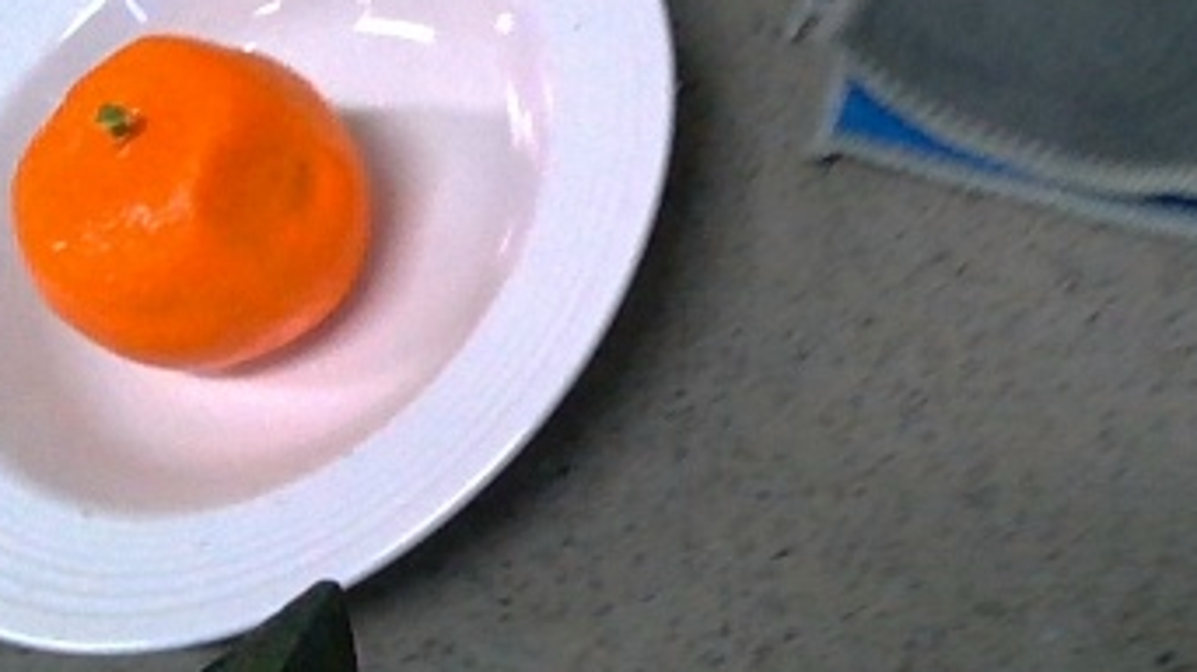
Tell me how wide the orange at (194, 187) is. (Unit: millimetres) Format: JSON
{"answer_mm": 74}
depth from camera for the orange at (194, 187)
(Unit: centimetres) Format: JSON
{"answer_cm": 29.1}
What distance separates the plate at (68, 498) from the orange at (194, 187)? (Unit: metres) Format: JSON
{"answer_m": 0.074}
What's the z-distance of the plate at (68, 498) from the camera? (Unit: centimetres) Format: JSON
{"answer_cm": 30.0}
